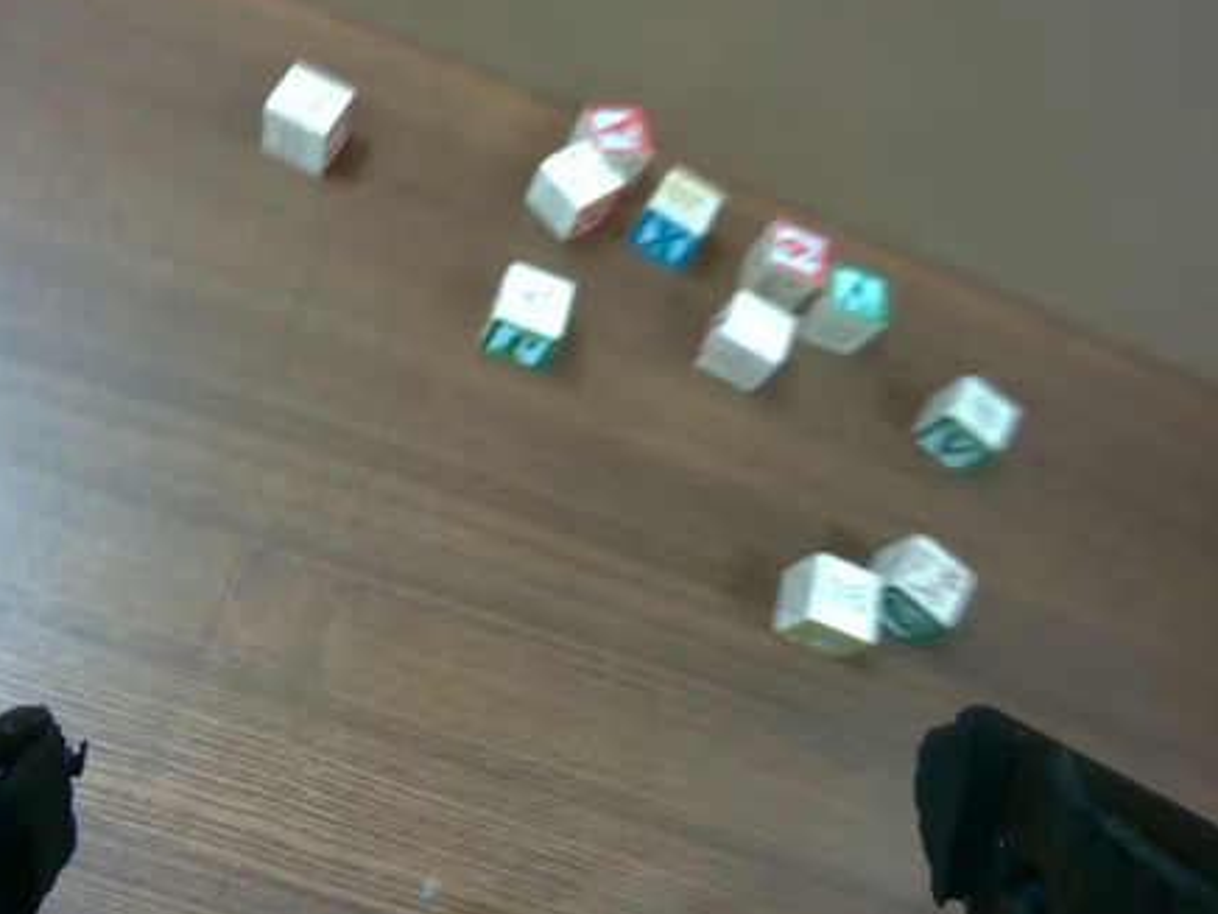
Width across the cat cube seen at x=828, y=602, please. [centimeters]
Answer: 4.0
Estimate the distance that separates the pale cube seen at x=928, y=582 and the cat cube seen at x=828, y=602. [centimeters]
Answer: 5.0
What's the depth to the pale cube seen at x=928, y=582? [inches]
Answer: 15.0
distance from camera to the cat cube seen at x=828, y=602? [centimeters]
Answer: 36.7
